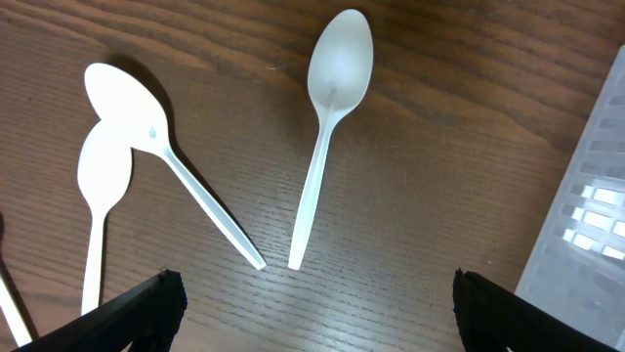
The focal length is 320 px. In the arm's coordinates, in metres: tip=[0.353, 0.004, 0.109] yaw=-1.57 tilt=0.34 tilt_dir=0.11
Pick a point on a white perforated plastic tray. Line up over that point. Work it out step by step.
White perforated plastic tray: at (571, 284)
Where the gripper would land: (320, 205)
Gap right in the picture ≈ 0.140 m
Gap up in the picture ≈ -0.032 m
Picture right, in the arm's axes = (cos(yaw), sin(yaw)) = (cos(-1.57), sin(-1.57)) = (0.001, -1.000)
Picture up, in the arm's axes = (-sin(yaw), cos(yaw)) = (1.000, 0.001)
Move = gap right · picture right + gap up · picture up = 0.140 · (0.001, -1.000) + (-0.032) · (1.000, 0.001) = (-0.032, -0.140) m
Goal = tip + move = (0.353, 0.004) + (-0.032, -0.140) = (0.321, -0.136) m
Length of the move = √((-0.032)² + (-0.140)²) = 0.144 m
Lined up already (within 0.02 m)? 0.144 ≥ 0.02, so no
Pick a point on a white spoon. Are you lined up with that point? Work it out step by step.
White spoon: at (104, 161)
Where the gripper would land: (320, 205)
Gap right in the picture ≈ -0.148 m
Gap up in the picture ≈ 0.028 m
Picture right, in the arm's axes = (cos(yaw), sin(yaw)) = (cos(-1.57), sin(-1.57)) = (0.001, -1.000)
Picture up, in the arm's axes = (-sin(yaw), cos(yaw)) = (1.000, 0.001)
Move = gap right · picture right + gap up · picture up = -0.148 · (0.001, -1.000) + 0.028 · (1.000, 0.001) = (0.028, 0.148) m
Goal = tip + move = (0.353, 0.004) + (0.028, 0.148) = (0.381, 0.152) m
Length of the move = √(0.028² + 0.148²) = 0.151 m
Lined up (within 0.02 m)? 0.151 ≥ 0.02, so no
